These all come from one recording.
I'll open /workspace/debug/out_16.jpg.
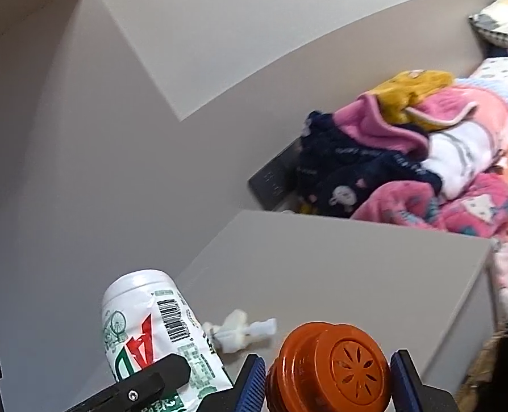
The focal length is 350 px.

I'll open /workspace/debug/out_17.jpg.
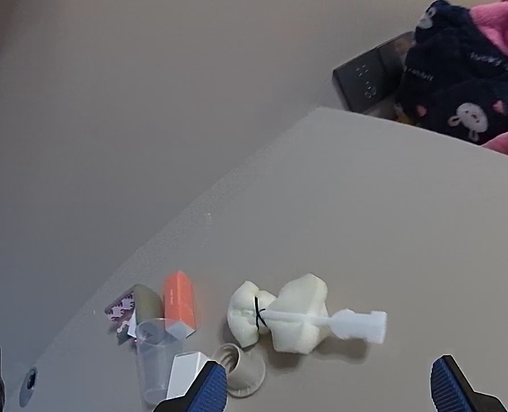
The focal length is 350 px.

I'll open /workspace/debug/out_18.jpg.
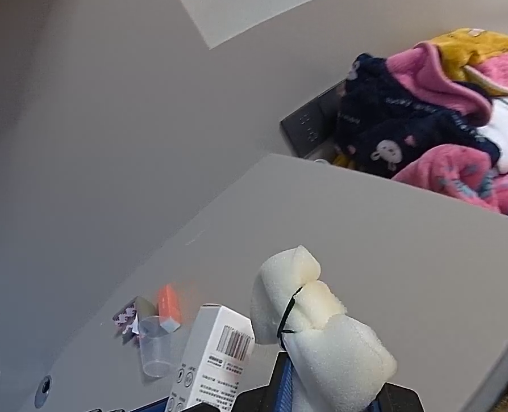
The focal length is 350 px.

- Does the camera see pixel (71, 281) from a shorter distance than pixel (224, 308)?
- No.
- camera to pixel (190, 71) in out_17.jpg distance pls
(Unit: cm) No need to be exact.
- About 40 cm.
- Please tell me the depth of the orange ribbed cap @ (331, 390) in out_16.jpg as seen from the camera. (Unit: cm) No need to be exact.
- About 9 cm.
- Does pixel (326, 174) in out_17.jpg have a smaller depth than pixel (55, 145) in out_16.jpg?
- Yes.
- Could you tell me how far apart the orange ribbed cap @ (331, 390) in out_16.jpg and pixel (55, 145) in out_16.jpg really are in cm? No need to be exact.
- About 58 cm.
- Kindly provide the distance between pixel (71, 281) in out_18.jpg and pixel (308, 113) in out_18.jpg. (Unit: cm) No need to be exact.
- About 50 cm.
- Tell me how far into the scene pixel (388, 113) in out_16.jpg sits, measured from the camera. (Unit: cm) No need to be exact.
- About 68 cm.
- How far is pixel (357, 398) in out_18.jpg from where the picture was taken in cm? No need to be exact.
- About 8 cm.
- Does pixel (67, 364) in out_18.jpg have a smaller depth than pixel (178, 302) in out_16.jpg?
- No.
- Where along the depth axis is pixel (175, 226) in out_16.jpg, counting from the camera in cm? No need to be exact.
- About 64 cm.
